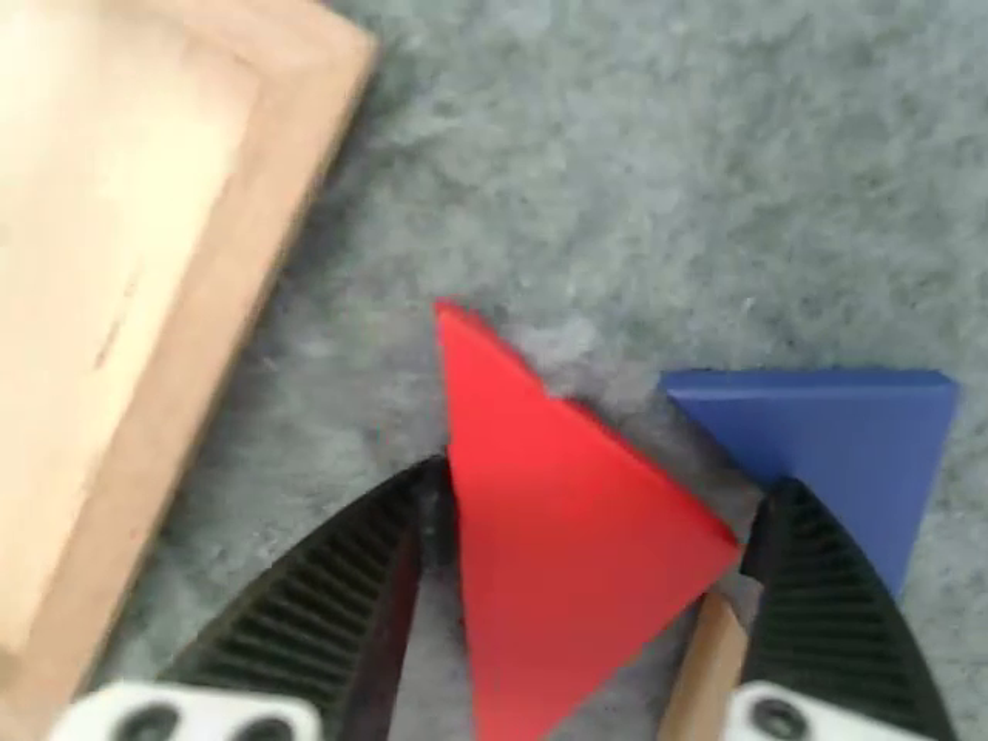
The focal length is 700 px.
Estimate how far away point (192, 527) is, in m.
0.121
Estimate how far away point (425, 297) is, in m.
0.114
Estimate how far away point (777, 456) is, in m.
0.124
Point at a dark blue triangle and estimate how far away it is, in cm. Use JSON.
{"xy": [859, 433], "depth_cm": 12.3}
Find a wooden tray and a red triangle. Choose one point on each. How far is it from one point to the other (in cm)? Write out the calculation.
Wooden tray: pixel (170, 127), depth ~ 9.8 cm
Red triangle: pixel (588, 548), depth ~ 11.8 cm
Difference across the image ~ 8.8 cm
Depth difference = 11.8 - 9.8 = 2.0 cm
Straight-line distance = sqrt(difference across the image**2 + depth difference**2) = sqrt(8.8**2 + 2.0**2) = 9.0 cm
